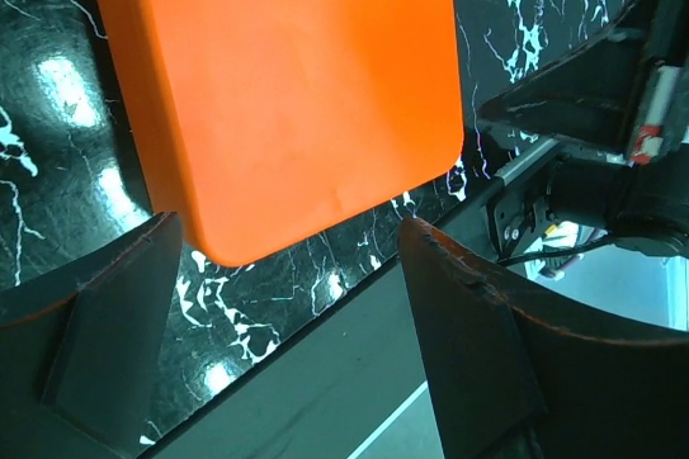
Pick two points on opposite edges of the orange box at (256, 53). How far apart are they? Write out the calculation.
Physical size ≈ 18.6 cm
Opposite edges: (115, 66), (455, 37)
Size in the image = √((455 − 115)² + (66 − 37)²) = 341 px
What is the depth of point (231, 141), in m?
0.218
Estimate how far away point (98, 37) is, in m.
0.243
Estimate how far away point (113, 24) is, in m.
0.220
